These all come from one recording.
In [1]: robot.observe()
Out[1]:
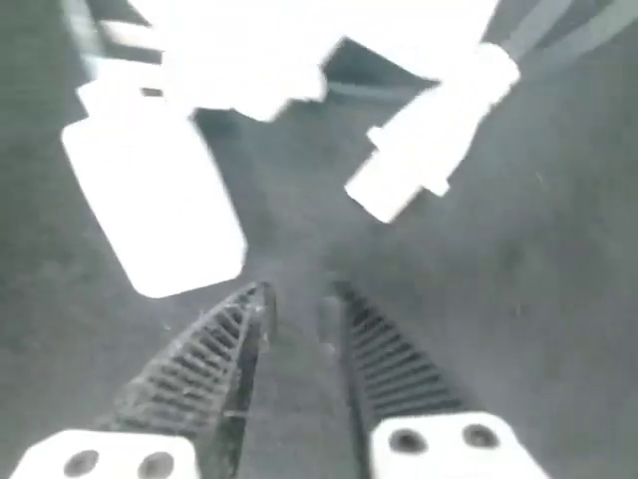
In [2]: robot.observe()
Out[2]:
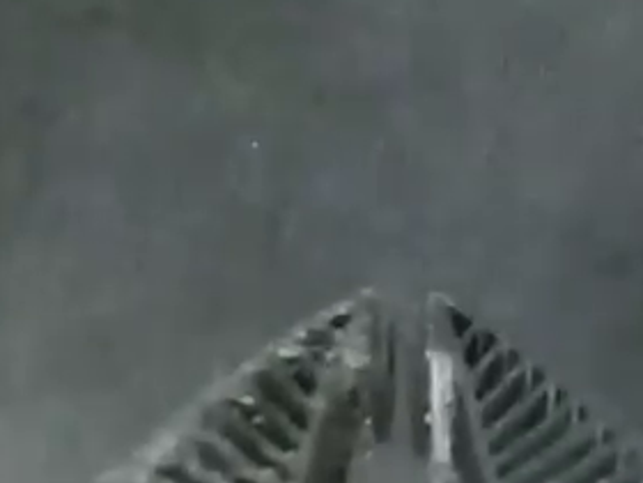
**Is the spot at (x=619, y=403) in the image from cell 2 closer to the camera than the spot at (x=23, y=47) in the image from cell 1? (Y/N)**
N.

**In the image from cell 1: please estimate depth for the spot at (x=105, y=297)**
153 millimetres.

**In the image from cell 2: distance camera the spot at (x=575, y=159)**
225 millimetres.

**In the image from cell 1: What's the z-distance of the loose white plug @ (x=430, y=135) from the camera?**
123 millimetres.

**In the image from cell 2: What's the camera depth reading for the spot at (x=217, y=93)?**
219 millimetres.

